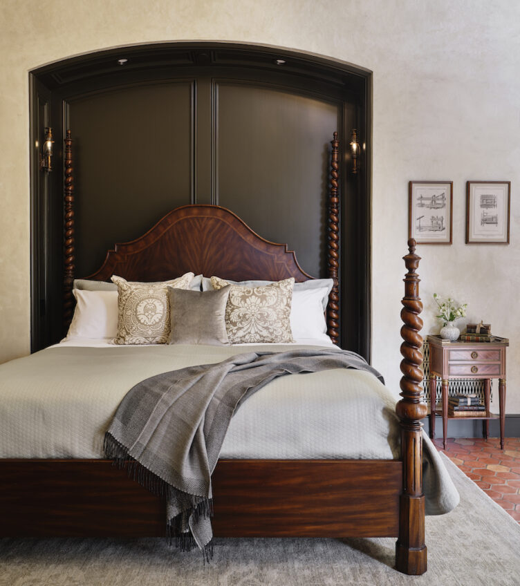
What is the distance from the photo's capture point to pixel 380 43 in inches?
150

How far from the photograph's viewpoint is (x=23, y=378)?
2.16 meters

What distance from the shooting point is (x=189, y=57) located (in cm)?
399

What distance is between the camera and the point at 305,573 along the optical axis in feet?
6.55

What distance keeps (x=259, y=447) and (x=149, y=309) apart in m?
1.62

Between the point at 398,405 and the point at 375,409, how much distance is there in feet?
0.30

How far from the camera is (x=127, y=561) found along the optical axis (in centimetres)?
207

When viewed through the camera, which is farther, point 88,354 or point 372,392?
point 88,354

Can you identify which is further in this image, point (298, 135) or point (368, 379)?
point (298, 135)

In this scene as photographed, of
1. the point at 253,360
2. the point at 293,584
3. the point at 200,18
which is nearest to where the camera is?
the point at 293,584

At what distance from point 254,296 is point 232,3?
220cm

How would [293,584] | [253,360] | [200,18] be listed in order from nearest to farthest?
[293,584], [253,360], [200,18]

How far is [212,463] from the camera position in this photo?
191 centimetres

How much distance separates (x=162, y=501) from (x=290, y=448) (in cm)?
53

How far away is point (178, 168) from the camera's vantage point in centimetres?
420

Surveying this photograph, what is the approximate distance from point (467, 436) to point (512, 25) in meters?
3.07

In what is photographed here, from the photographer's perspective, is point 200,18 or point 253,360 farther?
point 200,18

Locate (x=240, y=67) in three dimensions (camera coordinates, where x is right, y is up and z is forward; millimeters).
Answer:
(-155, 1837, 4160)

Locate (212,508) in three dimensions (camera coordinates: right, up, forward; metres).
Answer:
(-0.18, -0.83, 1.95)

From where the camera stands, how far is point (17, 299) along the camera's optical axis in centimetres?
381

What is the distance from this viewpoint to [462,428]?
383cm

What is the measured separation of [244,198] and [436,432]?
2.37 meters

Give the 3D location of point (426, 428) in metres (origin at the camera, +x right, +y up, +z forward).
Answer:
(1.25, -1.02, 3.84)
